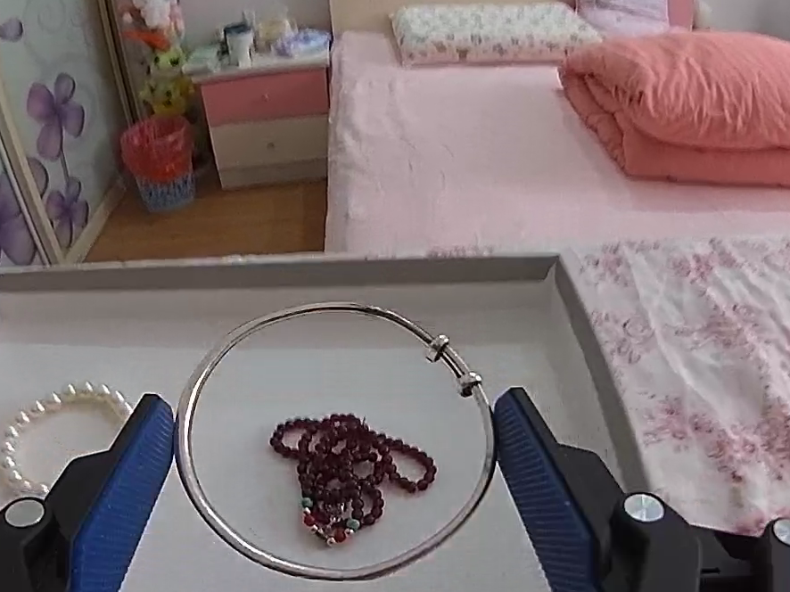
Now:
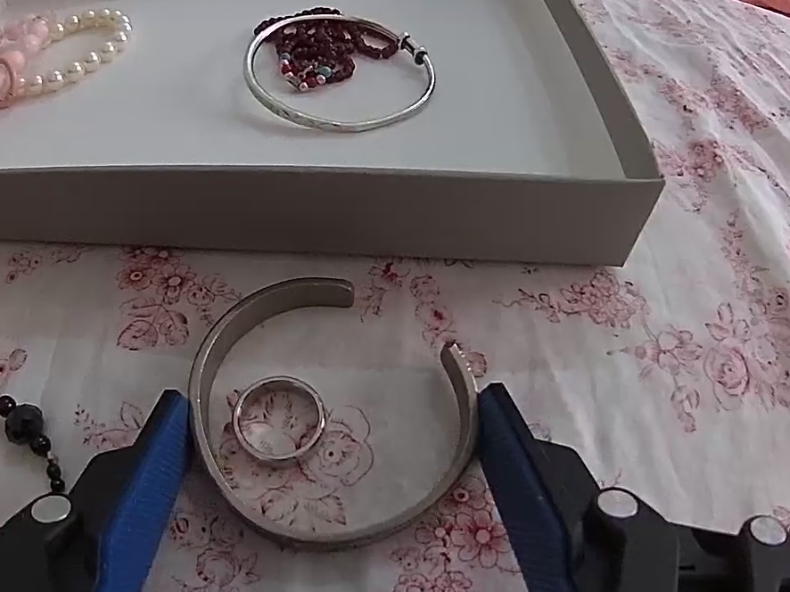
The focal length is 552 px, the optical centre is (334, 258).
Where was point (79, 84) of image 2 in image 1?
hidden
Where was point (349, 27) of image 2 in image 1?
[378, 440]
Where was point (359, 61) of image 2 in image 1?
[391, 487]
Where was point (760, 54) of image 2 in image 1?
out of view
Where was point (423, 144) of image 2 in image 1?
out of view
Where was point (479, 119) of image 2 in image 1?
[520, 565]
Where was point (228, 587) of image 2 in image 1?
out of view
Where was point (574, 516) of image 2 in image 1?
on the gripper
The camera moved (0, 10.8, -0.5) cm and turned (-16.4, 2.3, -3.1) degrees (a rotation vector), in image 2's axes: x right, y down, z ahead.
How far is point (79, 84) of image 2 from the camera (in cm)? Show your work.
Match in image 1: hidden, so can't triangulate
Depth by eye ≈ 21.7 cm
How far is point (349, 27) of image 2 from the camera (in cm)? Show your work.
Match in image 1: (378, 440)
Lens distortion: too large to triangulate
Depth by eye ≈ 21.9 cm
